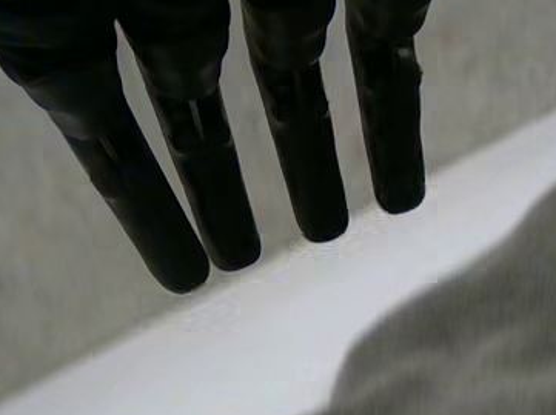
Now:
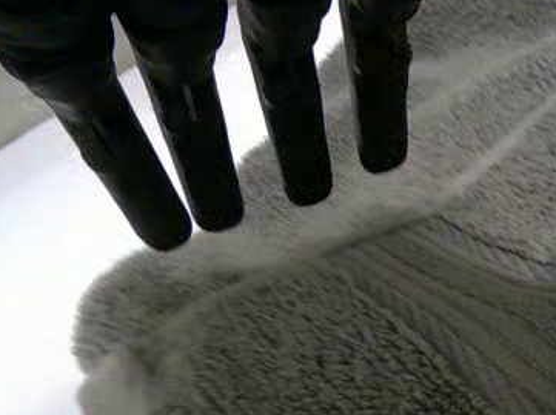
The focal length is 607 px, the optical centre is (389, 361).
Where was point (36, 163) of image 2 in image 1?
[109, 382]
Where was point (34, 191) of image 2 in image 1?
[103, 412]
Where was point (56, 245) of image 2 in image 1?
out of view
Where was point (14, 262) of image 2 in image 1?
out of view
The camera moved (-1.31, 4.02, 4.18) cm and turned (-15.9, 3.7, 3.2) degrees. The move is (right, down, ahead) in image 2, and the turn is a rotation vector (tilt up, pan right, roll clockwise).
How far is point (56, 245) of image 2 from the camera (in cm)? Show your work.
Match in image 1: out of view, so can't triangulate
Depth by eye: about 31.3 cm
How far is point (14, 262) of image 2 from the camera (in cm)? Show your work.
Match in image 1: out of view, so can't triangulate
Depth by eye: about 31.8 cm
